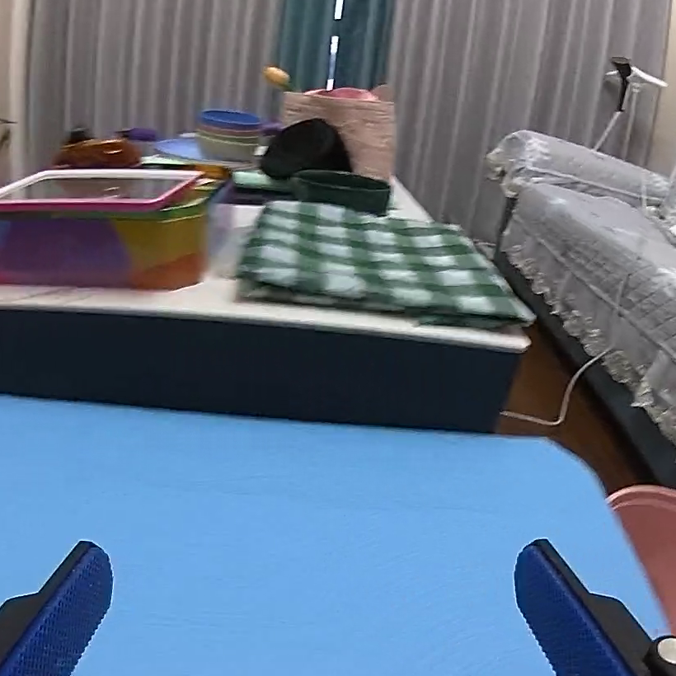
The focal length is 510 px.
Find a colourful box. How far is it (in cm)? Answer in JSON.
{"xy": [93, 237], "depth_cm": 38.4}
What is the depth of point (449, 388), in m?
0.43
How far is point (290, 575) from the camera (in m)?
0.32
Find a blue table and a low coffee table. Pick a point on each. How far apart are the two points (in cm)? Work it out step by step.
Blue table: at (234, 525), depth ≈ 34.6 cm
Low coffee table: at (223, 325), depth ≈ 39.4 cm
Gap in the image plane ≈ 14.8 cm
Depth gap = 39.4 − 34.6 = 4.8 cm
Total distance = √(gap in the image plane² + depth gap²) = √(14.8² + 4.8²) = 15.6 cm
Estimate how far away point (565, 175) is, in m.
1.48
